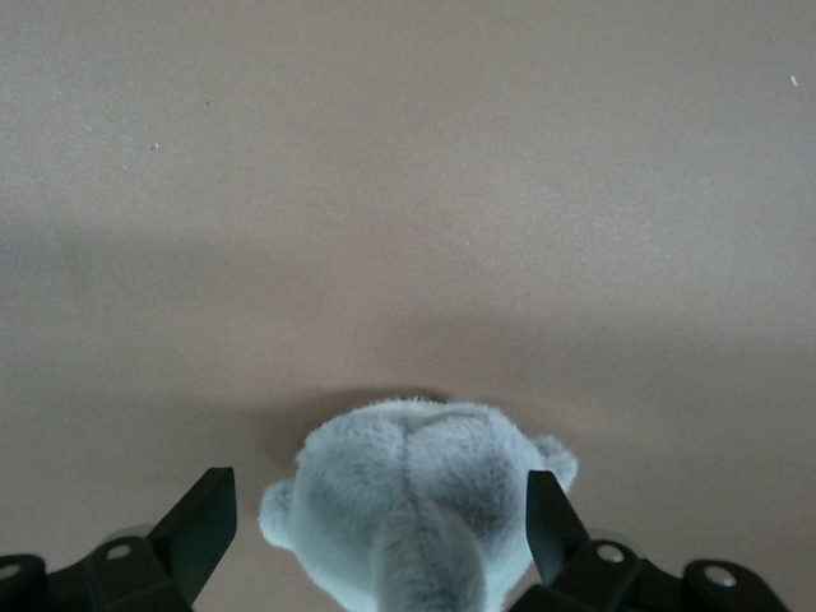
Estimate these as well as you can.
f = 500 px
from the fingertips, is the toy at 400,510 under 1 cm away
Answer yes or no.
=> No.
